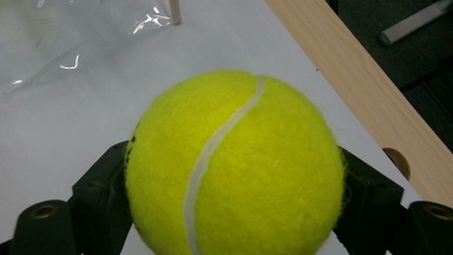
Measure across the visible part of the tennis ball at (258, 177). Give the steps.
Real size ≈ 5.8 cm
Opposite edges: (126, 177), (342, 177)
Size in pixels = 342 - 126 = 216 px
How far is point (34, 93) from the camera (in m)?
0.262
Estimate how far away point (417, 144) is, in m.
0.320
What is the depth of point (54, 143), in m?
0.252
